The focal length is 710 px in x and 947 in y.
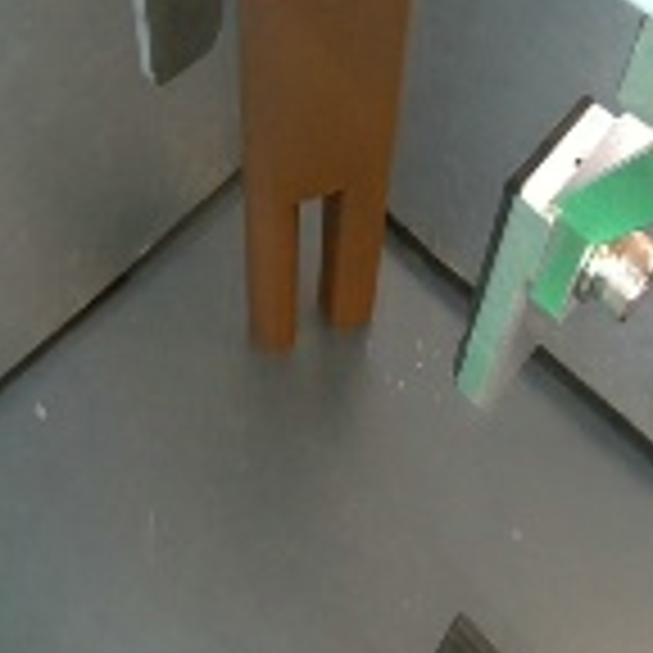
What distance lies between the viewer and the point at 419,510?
0.32m

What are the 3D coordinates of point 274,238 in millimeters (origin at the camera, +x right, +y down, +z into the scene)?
(-22, -28, 299)

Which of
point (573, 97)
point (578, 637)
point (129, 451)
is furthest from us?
point (573, 97)

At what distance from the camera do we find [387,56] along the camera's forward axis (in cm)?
26.3

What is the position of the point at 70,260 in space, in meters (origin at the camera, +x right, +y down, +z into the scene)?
(-0.126, -0.024, 0.342)

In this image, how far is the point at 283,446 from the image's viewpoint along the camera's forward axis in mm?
327

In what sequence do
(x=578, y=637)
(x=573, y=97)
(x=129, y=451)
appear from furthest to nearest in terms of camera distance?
(x=573, y=97), (x=129, y=451), (x=578, y=637)

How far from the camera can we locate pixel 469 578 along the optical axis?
0.30 meters

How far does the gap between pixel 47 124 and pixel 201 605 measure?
18.5 cm

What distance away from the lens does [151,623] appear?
0.29 metres

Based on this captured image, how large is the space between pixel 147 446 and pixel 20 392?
0.221ft

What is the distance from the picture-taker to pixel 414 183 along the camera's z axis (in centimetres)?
37.9

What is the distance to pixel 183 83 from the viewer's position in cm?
37.5

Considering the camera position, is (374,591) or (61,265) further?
(61,265)

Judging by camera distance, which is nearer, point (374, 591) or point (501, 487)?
point (374, 591)

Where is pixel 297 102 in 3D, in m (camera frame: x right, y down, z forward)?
(-0.011, -0.062, 0.260)

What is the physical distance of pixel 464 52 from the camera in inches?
14.53

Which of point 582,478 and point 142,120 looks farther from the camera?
point 142,120

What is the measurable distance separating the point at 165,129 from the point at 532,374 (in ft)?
0.69

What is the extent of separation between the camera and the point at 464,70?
1.210 ft

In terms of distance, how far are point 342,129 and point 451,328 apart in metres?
0.12

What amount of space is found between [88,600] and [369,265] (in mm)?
167

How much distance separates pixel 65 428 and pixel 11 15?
14.8cm
